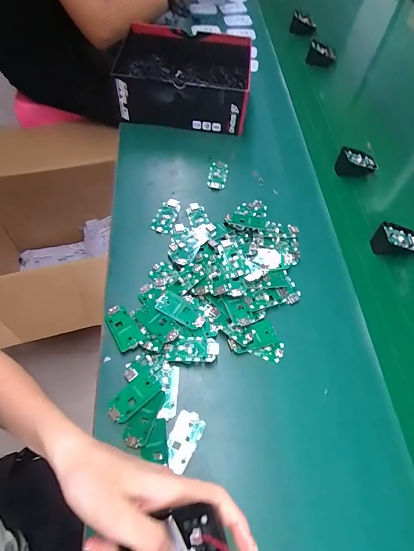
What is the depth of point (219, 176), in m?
0.591
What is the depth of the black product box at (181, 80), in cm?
65.7
